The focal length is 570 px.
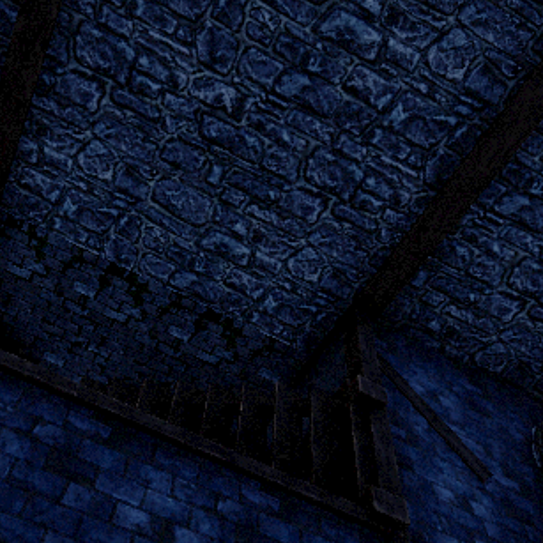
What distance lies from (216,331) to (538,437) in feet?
14.4

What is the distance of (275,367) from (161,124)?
3.93 metres

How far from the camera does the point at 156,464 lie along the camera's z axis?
14.3 ft

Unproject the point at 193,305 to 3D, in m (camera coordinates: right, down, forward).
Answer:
(-1.13, 0.46, 7.97)

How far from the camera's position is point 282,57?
20.3ft

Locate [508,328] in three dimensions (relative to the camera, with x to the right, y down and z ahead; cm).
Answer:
(315, 75, 796)

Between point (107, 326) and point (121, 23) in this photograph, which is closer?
point (121, 23)

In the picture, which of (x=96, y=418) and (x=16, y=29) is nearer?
(x=96, y=418)

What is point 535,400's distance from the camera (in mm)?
8539

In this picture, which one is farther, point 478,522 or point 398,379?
point 398,379

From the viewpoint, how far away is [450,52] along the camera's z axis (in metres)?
6.11

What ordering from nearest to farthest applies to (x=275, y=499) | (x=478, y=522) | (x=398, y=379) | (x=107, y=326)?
(x=275, y=499), (x=478, y=522), (x=398, y=379), (x=107, y=326)

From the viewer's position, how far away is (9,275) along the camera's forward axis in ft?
25.7

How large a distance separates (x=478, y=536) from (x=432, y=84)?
4.63 metres

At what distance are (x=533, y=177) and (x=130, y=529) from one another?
226 inches

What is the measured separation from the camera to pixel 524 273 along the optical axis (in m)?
7.50

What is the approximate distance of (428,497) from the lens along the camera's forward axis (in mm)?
5717

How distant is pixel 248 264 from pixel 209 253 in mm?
540

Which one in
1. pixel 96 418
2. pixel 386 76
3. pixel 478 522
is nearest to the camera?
pixel 96 418

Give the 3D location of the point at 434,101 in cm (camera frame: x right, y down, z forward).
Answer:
(177, -189, 639)

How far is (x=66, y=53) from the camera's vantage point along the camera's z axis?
20.4 ft

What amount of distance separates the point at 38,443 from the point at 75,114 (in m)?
4.12

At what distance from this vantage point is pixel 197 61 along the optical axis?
6.21m
